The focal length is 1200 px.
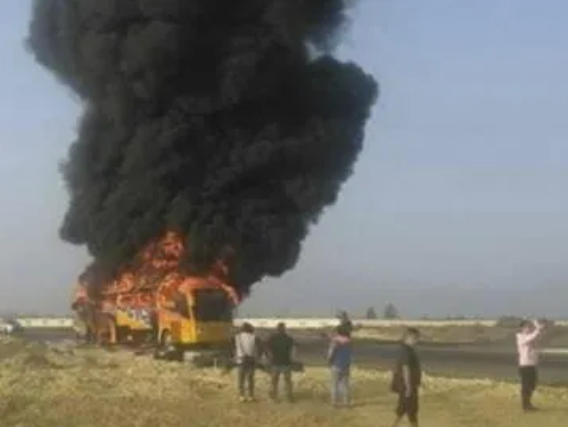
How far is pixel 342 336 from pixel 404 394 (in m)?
5.13

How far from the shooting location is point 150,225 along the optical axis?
145 ft

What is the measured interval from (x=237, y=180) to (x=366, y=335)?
33707mm

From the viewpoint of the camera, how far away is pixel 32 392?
85.0ft

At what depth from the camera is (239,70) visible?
42.6 meters

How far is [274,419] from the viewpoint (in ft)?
66.6

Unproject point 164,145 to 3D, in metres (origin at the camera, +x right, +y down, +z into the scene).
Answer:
(-4.27, -2.42, 42.91)

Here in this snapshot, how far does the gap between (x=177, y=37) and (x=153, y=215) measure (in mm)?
6592

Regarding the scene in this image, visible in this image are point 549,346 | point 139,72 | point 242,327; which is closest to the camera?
point 242,327

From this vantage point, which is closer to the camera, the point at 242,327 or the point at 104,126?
the point at 242,327

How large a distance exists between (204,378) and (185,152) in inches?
586

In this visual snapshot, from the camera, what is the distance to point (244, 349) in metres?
24.0

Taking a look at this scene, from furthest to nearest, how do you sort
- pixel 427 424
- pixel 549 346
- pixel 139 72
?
pixel 549 346 → pixel 139 72 → pixel 427 424

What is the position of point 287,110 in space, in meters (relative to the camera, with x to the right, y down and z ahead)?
(0.12, -3.80, 44.65)

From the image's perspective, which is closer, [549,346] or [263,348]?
[263,348]

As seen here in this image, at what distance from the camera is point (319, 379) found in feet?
98.4

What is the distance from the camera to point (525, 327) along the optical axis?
71.4ft

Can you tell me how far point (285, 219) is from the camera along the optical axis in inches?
1728

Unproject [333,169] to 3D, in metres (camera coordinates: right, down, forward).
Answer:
(1.80, -1.61, 44.32)

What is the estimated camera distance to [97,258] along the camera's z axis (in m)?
47.9

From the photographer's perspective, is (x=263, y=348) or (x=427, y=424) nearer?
(x=427, y=424)

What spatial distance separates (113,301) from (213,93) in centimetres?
960

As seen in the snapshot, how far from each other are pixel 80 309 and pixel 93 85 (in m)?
10.8
